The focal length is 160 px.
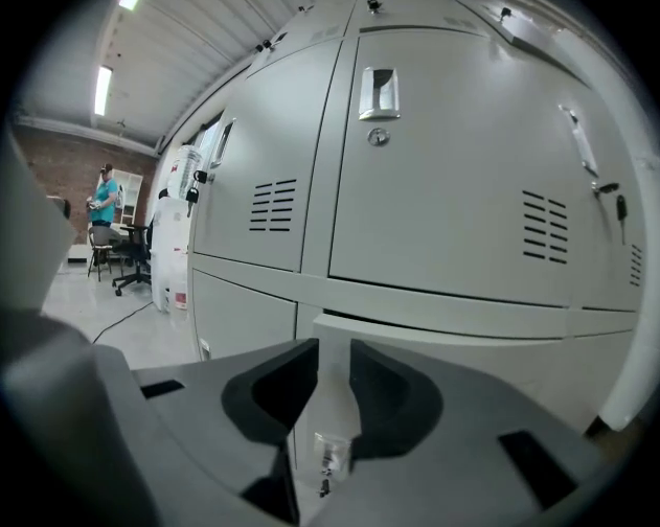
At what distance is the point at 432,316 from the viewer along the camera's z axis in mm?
112

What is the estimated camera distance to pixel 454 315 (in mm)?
105

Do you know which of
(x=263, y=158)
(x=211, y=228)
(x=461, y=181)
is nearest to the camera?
(x=461, y=181)

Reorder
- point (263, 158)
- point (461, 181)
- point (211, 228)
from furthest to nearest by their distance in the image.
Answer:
point (211, 228), point (263, 158), point (461, 181)

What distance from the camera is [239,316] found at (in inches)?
7.74

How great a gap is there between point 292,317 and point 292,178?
0.496 ft

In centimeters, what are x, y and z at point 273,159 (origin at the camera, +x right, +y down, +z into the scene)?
(-7.1, -13.0, 17.1)

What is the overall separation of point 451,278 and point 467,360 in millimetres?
75

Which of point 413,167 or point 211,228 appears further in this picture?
point 211,228

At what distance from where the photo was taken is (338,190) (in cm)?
14.0

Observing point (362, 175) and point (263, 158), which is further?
point (263, 158)

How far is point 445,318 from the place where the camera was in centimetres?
10.8

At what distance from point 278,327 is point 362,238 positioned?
133 millimetres

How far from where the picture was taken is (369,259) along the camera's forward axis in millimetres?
131

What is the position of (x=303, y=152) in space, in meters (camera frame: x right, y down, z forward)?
(-0.030, -0.125, 0.154)

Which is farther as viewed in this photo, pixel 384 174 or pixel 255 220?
pixel 255 220

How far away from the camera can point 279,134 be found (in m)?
0.168

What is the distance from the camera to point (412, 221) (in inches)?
4.60

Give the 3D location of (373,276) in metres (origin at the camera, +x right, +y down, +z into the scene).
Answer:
(0.037, 0.011, 0.130)

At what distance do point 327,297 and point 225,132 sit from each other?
367 mm

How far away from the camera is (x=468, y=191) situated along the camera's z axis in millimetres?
98

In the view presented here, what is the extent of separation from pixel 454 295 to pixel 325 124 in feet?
0.700

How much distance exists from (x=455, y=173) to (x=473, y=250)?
67 millimetres
